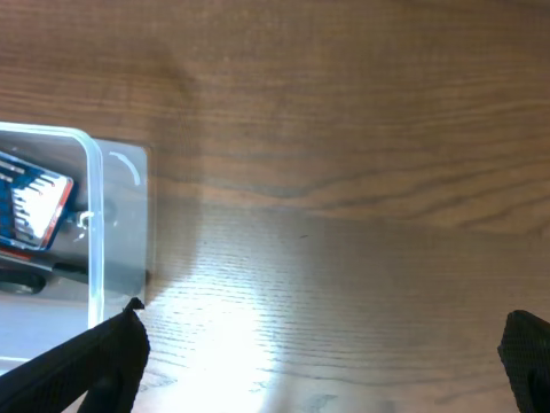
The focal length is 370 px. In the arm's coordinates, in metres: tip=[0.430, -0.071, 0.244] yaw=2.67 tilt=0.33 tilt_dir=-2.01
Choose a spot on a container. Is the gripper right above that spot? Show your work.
Container: pixel (12, 326)
Going straight down, the gripper lands at: (324, 216)
Offset right in the image: about -0.316 m
Offset up in the image: about -0.117 m
Image right, in the arm's axes = (cos(yaw), sin(yaw)) = (cos(2.67), sin(2.67)) = (-0.891, 0.454)
Image up, in the arm's axes = (-sin(yaw), cos(yaw)) = (-0.454, -0.891)
Move = offset right * image right + offset up * image up = -0.316 * (-0.891, 0.454) + (-0.117) * (-0.454, -0.891) = (0.335, -0.039) m
Goal = tip + move = (0.430, -0.071) + (0.335, -0.039) = (0.765, -0.110) m
Distance to move = sqrt(0.335^2 + (-0.039)^2) = 0.337 m
Lined up (within 0.02 m)? 0.337 >= 0.02, so no
